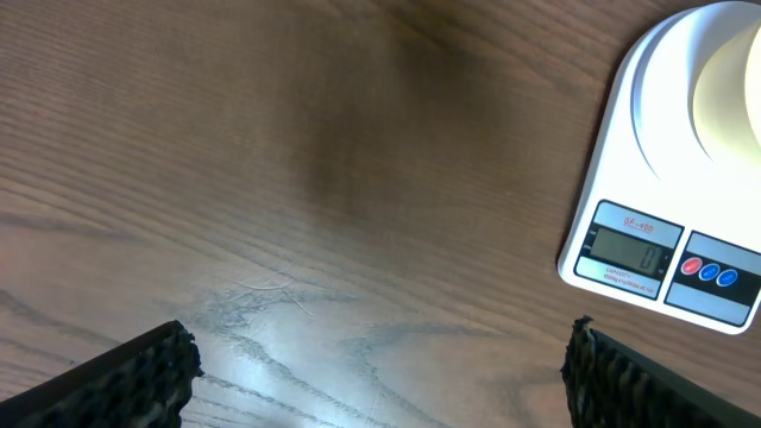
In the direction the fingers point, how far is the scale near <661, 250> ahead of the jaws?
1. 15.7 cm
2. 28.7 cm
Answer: 1.
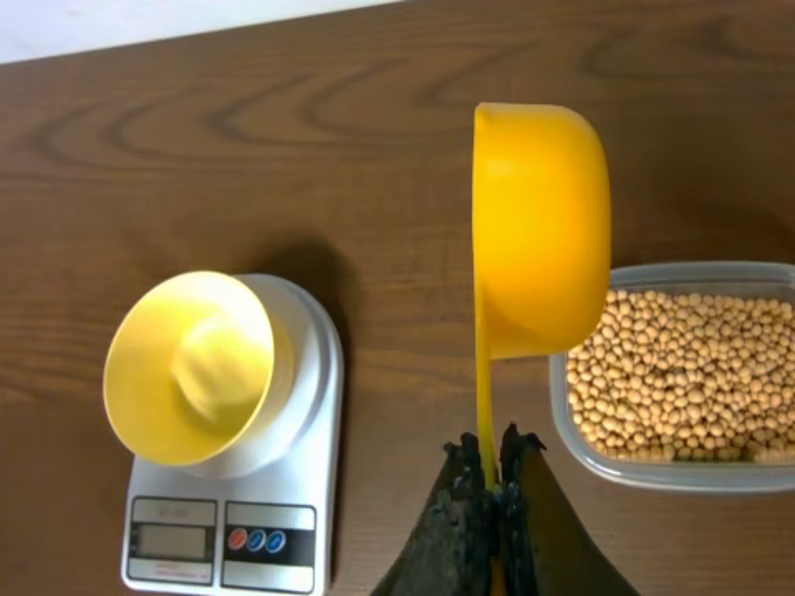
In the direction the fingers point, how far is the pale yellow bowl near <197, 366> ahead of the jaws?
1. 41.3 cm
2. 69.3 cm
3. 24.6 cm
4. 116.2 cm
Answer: 3.
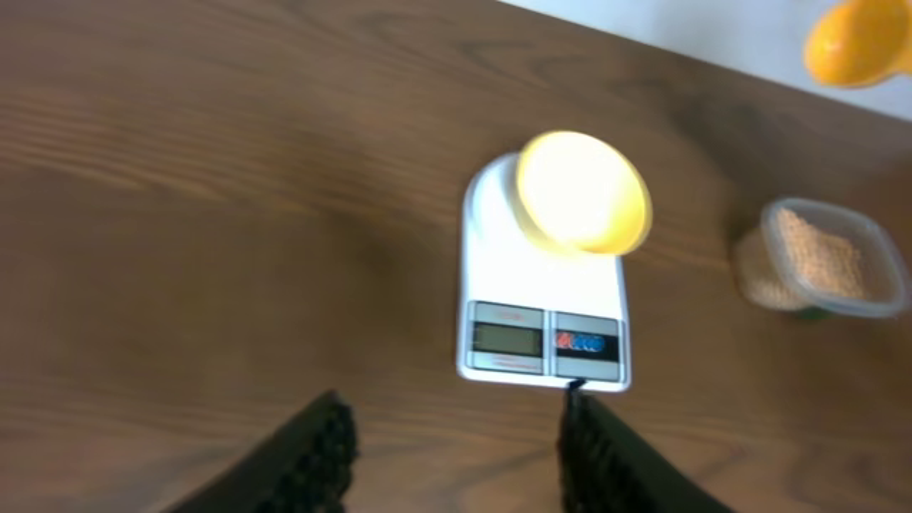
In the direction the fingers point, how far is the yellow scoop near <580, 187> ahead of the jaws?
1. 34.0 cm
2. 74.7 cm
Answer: 1.
